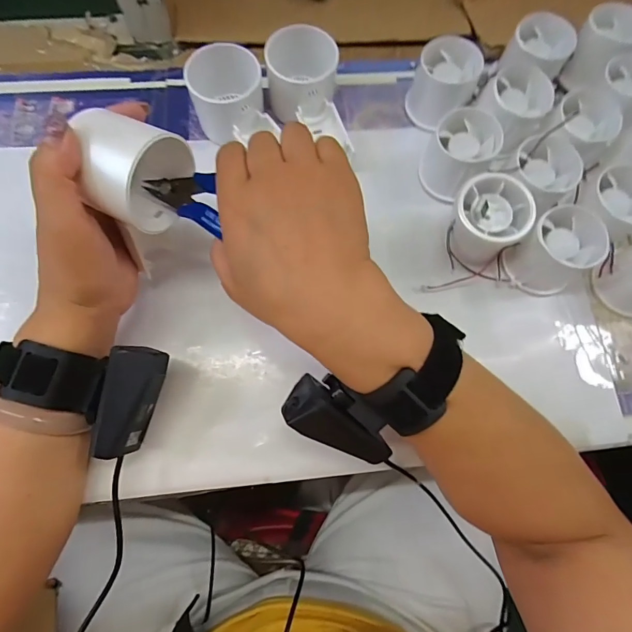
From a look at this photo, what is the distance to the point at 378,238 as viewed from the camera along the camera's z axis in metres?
0.338

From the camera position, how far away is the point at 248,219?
0.201m

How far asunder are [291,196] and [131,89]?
28.1 cm

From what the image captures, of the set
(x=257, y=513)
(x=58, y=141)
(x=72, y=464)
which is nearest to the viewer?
(x=58, y=141)

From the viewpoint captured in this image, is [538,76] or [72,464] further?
[538,76]

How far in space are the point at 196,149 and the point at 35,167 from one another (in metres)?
0.088

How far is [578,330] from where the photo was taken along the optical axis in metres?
0.319

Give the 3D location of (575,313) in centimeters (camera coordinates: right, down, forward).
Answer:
(21.3, -0.2, 32.4)

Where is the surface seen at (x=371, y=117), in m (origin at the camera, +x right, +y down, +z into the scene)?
(0.052, -0.187, 0.372)

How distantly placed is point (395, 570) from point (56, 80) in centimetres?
57.9

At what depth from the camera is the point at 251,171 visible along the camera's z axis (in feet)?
0.708

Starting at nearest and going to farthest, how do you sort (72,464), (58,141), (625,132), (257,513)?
(58,141)
(72,464)
(625,132)
(257,513)

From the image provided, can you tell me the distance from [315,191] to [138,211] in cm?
12.7

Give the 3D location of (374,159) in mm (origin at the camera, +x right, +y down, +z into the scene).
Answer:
(53, -142, 358)

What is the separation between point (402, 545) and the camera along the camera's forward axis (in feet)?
1.315

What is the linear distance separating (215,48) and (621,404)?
427 mm

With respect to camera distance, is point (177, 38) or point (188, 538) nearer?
point (177, 38)

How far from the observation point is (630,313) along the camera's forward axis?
0.325 metres

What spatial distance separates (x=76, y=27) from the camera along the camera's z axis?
38.9 centimetres

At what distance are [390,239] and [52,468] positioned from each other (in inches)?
11.42

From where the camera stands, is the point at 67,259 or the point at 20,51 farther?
the point at 20,51

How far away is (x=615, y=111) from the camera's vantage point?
31.3 centimetres

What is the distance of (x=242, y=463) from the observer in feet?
0.944
